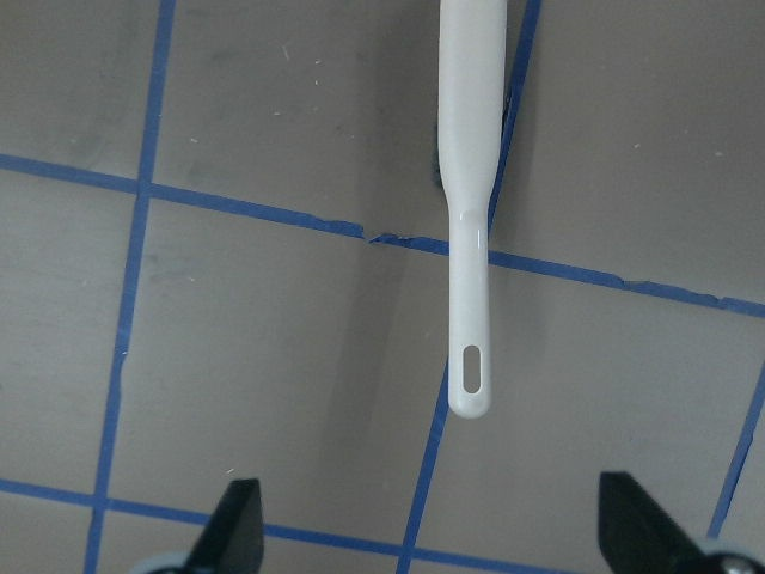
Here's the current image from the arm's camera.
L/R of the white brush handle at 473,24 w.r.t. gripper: right
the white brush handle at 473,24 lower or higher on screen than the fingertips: higher
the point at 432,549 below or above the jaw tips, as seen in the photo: below
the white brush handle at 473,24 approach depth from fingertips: 0.18 m
